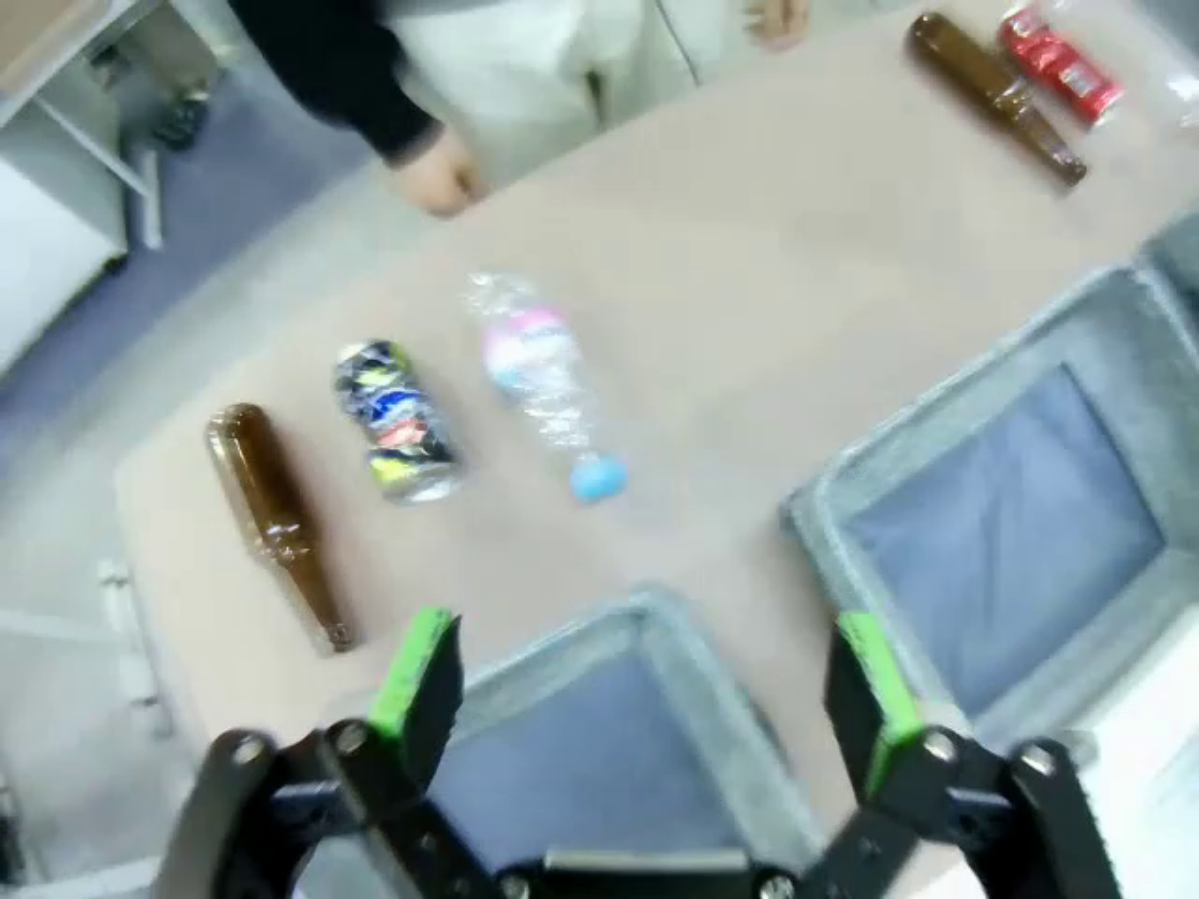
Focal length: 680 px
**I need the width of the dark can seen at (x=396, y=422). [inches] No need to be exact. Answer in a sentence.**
The dark can seen at (x=396, y=422) is roughly 2 inches across.

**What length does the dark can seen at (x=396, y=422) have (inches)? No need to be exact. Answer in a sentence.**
The longest side of the dark can seen at (x=396, y=422) is approximately 5 inches.

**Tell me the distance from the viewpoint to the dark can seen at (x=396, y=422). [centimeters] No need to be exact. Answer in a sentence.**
The dark can seen at (x=396, y=422) is at a depth of 43 centimeters.

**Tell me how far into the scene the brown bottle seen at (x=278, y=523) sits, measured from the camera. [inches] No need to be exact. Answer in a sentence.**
From where the picture was taken, the brown bottle seen at (x=278, y=523) is about 17 inches away.

